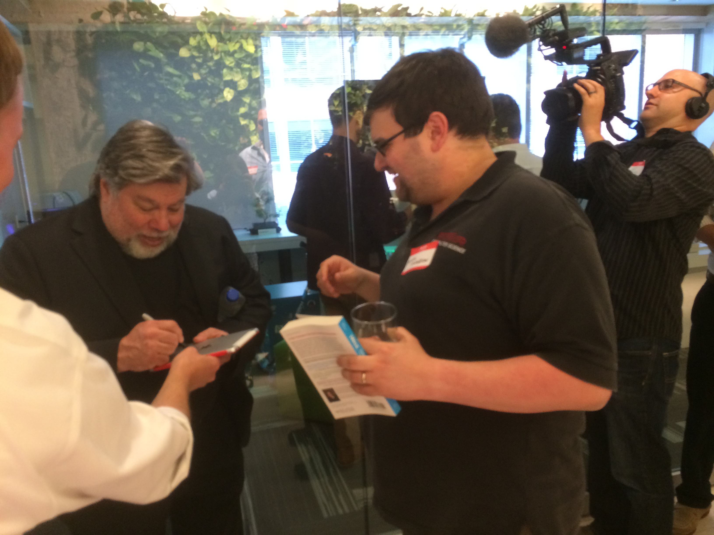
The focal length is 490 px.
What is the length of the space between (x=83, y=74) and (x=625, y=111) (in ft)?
7.99

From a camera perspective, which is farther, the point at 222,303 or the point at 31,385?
the point at 222,303

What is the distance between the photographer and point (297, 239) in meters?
2.13

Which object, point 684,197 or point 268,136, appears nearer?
point 684,197

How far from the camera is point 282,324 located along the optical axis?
7.22 ft

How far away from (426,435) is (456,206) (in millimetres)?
491

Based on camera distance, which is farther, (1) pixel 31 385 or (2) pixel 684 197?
(2) pixel 684 197

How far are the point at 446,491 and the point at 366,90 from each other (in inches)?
62.0

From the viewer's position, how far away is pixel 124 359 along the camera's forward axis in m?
1.25

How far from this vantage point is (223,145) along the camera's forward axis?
2.01 meters

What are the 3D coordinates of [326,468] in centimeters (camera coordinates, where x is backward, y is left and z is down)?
(-229, 14, 95)

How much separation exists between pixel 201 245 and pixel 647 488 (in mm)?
1692

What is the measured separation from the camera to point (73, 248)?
136 cm

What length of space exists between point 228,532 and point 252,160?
4.65 ft

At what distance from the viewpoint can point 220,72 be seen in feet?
6.39

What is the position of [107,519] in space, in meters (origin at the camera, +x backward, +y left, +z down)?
(-1.41, 0.72, 0.73)

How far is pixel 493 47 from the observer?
193 centimetres

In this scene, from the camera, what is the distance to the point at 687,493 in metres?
2.02

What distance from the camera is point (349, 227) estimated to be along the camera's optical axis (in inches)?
84.0

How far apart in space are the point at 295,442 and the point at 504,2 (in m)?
2.28

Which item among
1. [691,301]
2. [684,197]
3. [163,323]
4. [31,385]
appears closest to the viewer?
[31,385]

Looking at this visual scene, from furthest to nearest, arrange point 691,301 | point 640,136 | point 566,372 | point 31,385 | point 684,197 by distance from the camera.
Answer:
point 691,301 > point 640,136 > point 684,197 > point 566,372 > point 31,385

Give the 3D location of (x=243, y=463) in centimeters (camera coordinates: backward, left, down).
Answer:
(-180, 42, 73)
